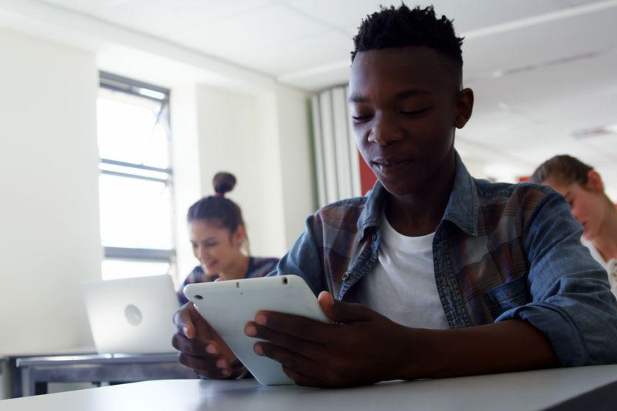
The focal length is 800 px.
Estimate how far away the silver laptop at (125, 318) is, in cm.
301.0
